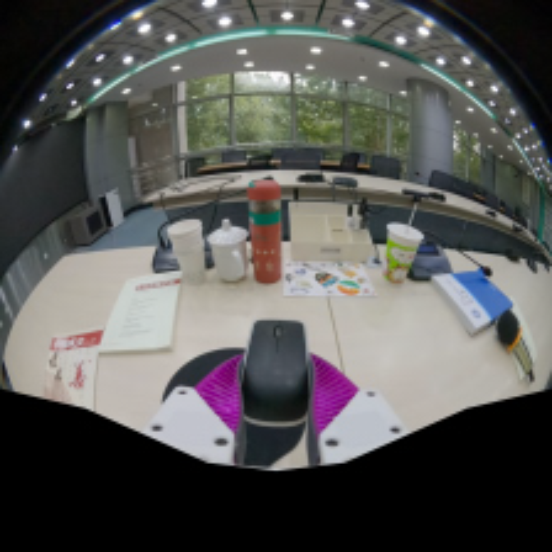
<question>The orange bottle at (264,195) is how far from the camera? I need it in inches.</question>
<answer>~15.2 in</answer>
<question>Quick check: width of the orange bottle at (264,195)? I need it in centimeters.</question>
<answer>~5.5 cm</answer>
